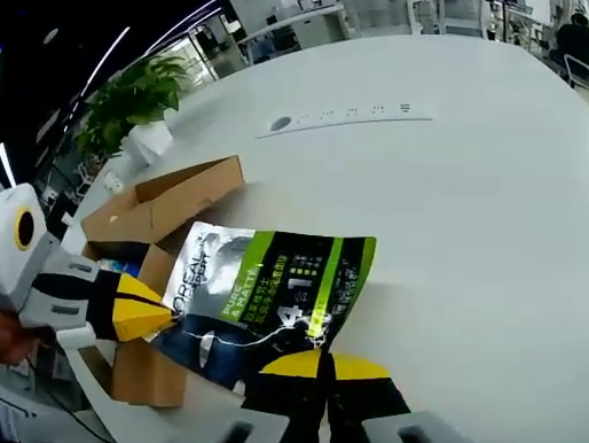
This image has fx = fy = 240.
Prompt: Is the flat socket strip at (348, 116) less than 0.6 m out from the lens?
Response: yes

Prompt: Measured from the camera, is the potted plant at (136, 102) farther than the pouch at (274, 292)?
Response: yes

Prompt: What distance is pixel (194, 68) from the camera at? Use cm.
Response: roughly 459.7 cm

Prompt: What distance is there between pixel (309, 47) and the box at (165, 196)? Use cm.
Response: roughly 299.5 cm

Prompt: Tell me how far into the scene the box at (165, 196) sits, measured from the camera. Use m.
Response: roughly 0.198 m

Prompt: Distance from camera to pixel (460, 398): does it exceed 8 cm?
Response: yes

